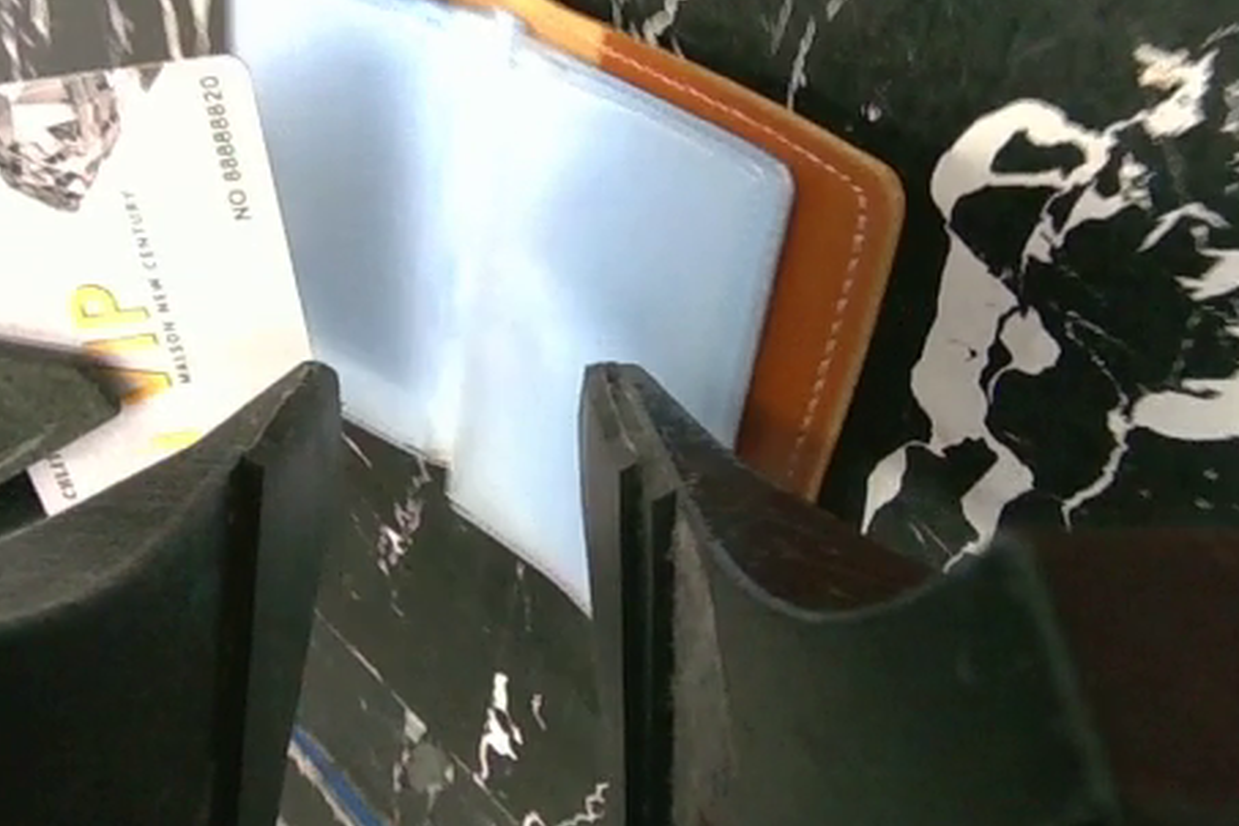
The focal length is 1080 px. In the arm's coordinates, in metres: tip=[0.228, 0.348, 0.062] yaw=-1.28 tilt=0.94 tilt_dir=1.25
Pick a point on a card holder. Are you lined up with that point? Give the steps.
Card holder: pixel (510, 222)
Going straight down, the gripper lands at: (601, 320)
Gap right in the image: about -0.023 m
Gap up in the image: about 0.010 m
Image right, in the arm's axes = (cos(yaw), sin(yaw)) = (cos(-1.28), sin(-1.28)) = (0.287, -0.958)
Image up, in the arm's axes = (-sin(yaw), cos(yaw)) = (0.958, 0.287)
Move = gap right * image right + gap up * image up = -0.023 * (0.287, -0.958) + 0.010 * (0.958, 0.287) = (0.003, 0.025) m
Target = tip + move = (0.228, 0.348) + (0.003, 0.025) = (0.231, 0.373) m
Distance to move = sqrt(0.003^2 + 0.025^2) = 0.025 m
Lined up (within 0.02 m)? 0.025 >= 0.02, so no
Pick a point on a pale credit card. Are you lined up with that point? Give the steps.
Pale credit card: pixel (97, 217)
Going straight down, the gripper lands at: (601, 320)
Gap right in the image: about -0.056 m
Gap up in the image: about 0.016 m
Image right, in the arm's axes = (cos(yaw), sin(yaw)) = (cos(-1.28), sin(-1.28)) = (0.287, -0.958)
Image up, in the arm's axes = (-sin(yaw), cos(yaw)) = (0.958, 0.287)
Move = gap right * image right + gap up * image up = -0.056 * (0.287, -0.958) + 0.016 * (0.958, 0.287) = (-0.001, 0.058) m
Target = tip + move = (0.228, 0.348) + (-0.001, 0.058) = (0.227, 0.406) m
Distance to move = sqrt((-0.001)^2 + 0.058^2) = 0.058 m
Lined up (within 0.02 m)? 0.058 >= 0.02, so no
